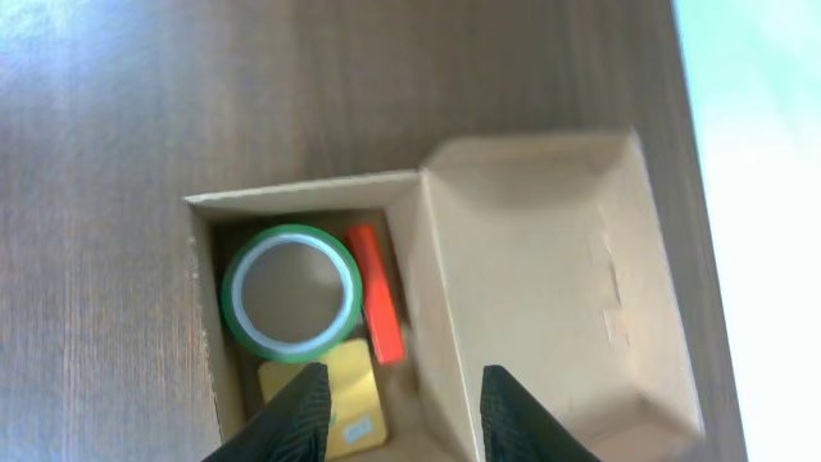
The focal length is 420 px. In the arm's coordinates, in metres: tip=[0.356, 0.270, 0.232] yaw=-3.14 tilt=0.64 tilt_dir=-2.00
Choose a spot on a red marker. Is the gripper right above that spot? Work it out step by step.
Red marker: pixel (380, 308)
Spot straight below the gripper: (315, 318)
Error right in the picture ≈ 0.042 m
Error up in the picture ≈ 0.009 m
Picture right, in the arm's axes = (cos(yaw), sin(yaw)) = (cos(-3.14), sin(-3.14)) = (-1.000, -0.002)
Picture up, in the arm's axes = (-sin(yaw), cos(yaw)) = (0.002, -1.000)
Move = error right × picture right + error up × picture up = 0.042 × (-1.000, -0.002) + 0.009 × (0.002, -1.000) = (-0.042, -0.009) m
Goal = tip + move = (0.356, 0.270) + (-0.042, -0.009) = (0.314, 0.261) m
Distance to move = √((-0.042)² + (-0.009)²) = 0.043 m
Lined up (within 0.02 m)? 0.043 ≥ 0.02, so no
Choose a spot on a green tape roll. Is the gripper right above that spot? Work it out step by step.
Green tape roll: pixel (284, 352)
Spot straight below the gripper: (315, 318)
Error right in the picture ≈ -0.023 m
Error up in the picture ≈ -0.018 m
Picture right, in the arm's axes = (cos(yaw), sin(yaw)) = (cos(-3.14), sin(-3.14)) = (-1.000, -0.002)
Picture up, in the arm's axes = (-sin(yaw), cos(yaw)) = (0.002, -1.000)
Move = error right × picture right + error up × picture up = -0.023 × (-1.000, -0.002) + (-0.018) × (0.002, -1.000) = (0.023, 0.018) m
Goal = tip + move = (0.356, 0.270) + (0.023, 0.018) = (0.379, 0.288) m
Distance to move = √(0.023² + 0.018²) = 0.029 m
Lined up (within 0.02 m)? 0.029 ≥ 0.02, so no
